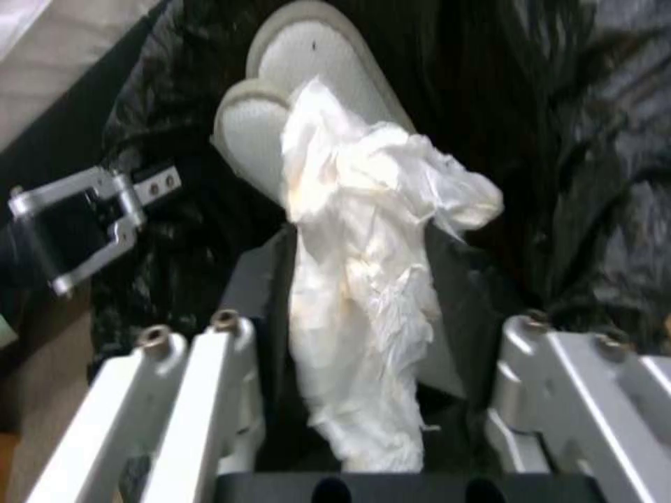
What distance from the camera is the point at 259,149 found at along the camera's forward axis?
220 millimetres

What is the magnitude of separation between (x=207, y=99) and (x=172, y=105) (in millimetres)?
21

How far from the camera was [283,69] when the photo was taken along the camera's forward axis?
20.0 centimetres

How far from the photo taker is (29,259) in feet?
0.498

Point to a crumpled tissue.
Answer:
(363,279)

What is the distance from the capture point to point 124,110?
0.201m

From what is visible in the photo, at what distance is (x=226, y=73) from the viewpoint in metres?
0.214

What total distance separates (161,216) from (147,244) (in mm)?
15

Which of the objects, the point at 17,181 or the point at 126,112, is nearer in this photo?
the point at 126,112

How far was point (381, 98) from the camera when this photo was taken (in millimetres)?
222

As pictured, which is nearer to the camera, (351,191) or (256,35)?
(351,191)

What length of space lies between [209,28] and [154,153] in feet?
0.217

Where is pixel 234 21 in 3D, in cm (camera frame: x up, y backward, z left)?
(10.4, -20.4, 6.3)

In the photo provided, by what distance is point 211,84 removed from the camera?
8.41 inches

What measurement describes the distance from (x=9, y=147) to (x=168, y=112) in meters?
0.332

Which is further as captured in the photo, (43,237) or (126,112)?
(126,112)

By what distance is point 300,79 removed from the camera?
0.661 feet

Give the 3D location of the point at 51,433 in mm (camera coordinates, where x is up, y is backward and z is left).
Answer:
(-298, -710, 611)
